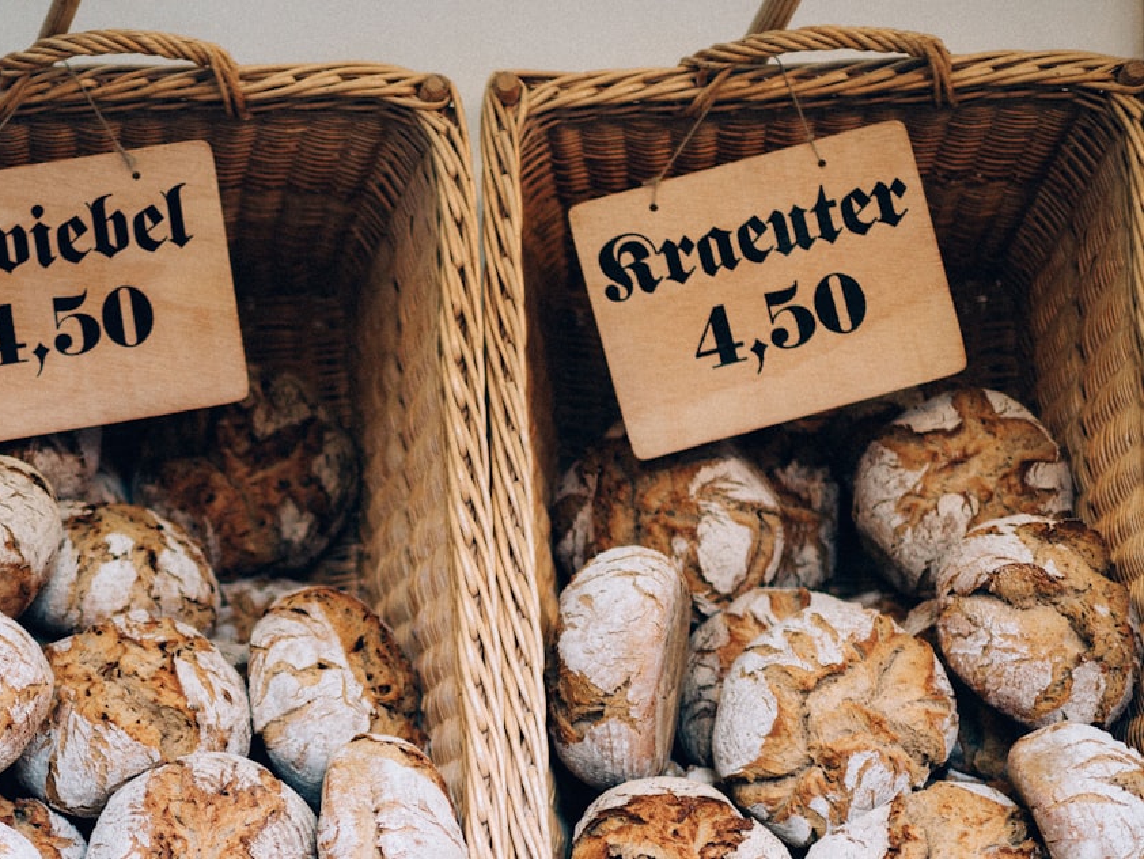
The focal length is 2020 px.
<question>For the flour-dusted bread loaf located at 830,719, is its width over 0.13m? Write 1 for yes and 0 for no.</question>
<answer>1</answer>
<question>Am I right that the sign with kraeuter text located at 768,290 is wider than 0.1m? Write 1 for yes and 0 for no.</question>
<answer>1</answer>
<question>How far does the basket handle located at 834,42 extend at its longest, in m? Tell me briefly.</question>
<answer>I'd guess 0.21m.</answer>
